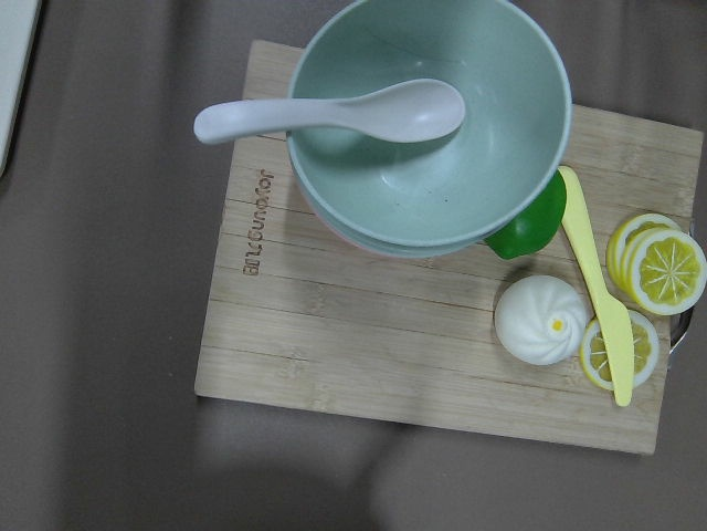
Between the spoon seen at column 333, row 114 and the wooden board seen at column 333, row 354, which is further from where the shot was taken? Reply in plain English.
The wooden board is farther.
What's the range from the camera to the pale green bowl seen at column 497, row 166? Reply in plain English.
The pale green bowl seen at column 497, row 166 sits about 278 mm away.
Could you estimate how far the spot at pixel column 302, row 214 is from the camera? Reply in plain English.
343 mm or so.
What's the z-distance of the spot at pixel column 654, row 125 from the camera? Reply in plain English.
Roughly 370 mm.
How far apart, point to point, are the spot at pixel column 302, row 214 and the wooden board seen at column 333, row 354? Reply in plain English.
Just about 97 mm.
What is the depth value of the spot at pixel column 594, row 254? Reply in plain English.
Its depth is about 356 mm.
